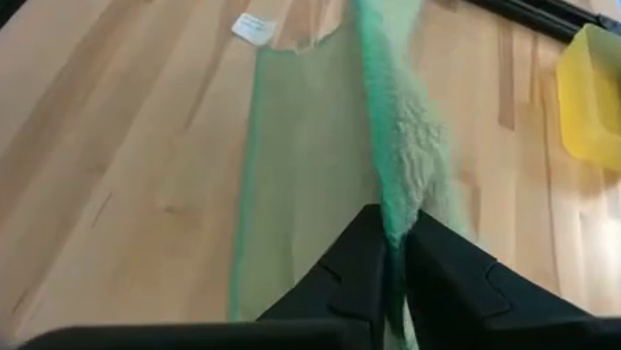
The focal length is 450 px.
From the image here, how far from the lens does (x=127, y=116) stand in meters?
0.420

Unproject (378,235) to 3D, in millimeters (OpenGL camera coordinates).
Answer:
(13, -12, -86)

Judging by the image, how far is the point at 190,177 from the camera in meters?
0.412

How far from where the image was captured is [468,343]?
65 millimetres

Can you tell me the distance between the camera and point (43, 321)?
1.121 ft

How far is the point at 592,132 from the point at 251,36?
0.407 metres

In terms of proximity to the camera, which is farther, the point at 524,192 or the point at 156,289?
the point at 524,192

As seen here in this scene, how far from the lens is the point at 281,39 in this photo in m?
0.501

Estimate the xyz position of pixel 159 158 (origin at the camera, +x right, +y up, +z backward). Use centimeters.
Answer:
(-13.1, 1.5, -41.2)

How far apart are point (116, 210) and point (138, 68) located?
0.471 ft

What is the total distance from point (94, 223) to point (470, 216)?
1.149 ft

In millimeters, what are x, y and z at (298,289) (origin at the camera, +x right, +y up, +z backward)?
(-2, -16, -66)

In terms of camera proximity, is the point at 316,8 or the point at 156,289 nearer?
the point at 156,289

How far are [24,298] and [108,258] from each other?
5.7 centimetres

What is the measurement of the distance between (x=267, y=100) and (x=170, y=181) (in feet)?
0.405

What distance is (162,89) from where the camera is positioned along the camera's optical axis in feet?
1.444

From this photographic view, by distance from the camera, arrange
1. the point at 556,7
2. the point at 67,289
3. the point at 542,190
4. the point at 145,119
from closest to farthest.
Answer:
the point at 67,289 < the point at 145,119 < the point at 542,190 < the point at 556,7

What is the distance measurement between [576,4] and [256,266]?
0.654 m

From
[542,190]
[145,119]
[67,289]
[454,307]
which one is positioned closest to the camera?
[454,307]

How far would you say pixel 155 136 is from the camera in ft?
1.377

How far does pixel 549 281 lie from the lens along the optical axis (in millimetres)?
455

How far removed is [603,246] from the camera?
0.491 meters

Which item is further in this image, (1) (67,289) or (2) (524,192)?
(2) (524,192)
